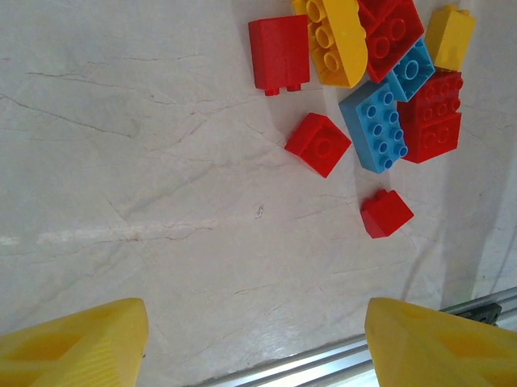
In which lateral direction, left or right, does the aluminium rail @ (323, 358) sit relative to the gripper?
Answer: right
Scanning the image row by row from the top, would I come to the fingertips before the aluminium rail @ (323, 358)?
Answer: yes
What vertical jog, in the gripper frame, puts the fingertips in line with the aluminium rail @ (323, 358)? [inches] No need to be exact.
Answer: 10 down
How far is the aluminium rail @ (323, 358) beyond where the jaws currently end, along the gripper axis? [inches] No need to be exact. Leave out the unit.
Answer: 7
